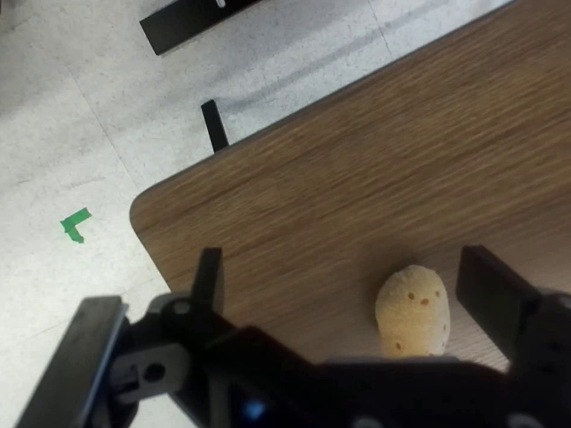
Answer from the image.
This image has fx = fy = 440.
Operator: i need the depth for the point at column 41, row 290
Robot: About 102.9 cm from the camera.
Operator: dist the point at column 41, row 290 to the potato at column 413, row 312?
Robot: Somewhere around 103.4 cm.
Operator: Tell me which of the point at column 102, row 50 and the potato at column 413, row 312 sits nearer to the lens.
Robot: It's the potato at column 413, row 312.
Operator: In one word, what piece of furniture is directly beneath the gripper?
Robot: Table
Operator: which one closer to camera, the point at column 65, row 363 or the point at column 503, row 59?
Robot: The point at column 65, row 363 is nearer the lens.
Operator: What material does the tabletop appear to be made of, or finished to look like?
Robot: Brown wood
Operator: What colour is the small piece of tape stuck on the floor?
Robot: Green
